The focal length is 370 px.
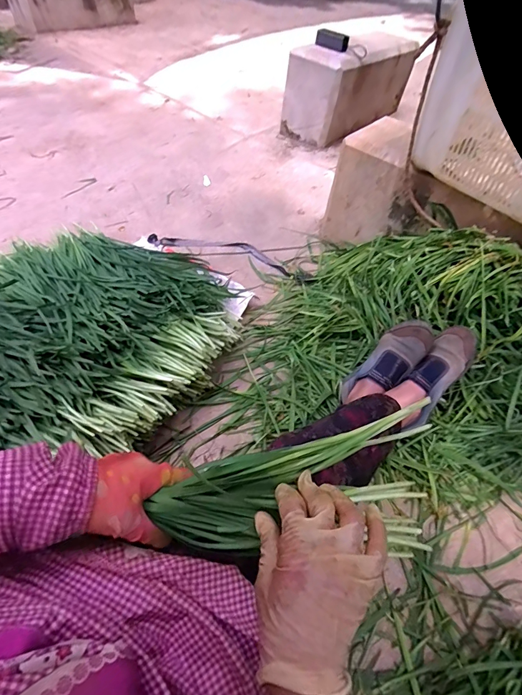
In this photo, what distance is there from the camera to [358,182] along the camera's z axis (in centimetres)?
96.0

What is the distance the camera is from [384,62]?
4.676 ft

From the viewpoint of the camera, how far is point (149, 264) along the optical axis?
0.835 meters

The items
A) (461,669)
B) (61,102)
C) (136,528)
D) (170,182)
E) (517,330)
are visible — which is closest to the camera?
(136,528)

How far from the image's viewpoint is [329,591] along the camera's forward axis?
259 millimetres

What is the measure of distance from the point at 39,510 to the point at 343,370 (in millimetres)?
629

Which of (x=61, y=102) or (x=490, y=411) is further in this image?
(x=61, y=102)

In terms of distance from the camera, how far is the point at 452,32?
658mm

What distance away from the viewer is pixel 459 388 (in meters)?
0.735

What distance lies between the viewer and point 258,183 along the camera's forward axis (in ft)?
4.273

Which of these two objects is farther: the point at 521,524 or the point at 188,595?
the point at 521,524

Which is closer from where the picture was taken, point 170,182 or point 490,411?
point 490,411

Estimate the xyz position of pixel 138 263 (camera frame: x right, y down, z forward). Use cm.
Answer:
(-27.1, -18.5, 80.8)

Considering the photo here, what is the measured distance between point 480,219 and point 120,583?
3.121 ft

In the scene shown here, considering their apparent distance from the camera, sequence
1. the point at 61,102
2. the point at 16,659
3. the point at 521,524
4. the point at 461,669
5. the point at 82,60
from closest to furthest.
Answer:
the point at 16,659 < the point at 461,669 < the point at 521,524 < the point at 61,102 < the point at 82,60

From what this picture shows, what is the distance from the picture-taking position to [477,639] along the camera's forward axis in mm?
555

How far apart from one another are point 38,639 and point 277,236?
105.9 centimetres

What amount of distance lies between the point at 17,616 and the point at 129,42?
2.555 m

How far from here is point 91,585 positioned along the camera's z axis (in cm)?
34.9

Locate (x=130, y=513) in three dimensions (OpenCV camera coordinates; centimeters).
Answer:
(-11.7, 14.9, 32.7)

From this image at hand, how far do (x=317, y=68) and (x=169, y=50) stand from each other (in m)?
1.177

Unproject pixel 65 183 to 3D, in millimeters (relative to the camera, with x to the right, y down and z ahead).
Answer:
(-648, -543, 1212)

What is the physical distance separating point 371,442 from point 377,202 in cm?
77.4
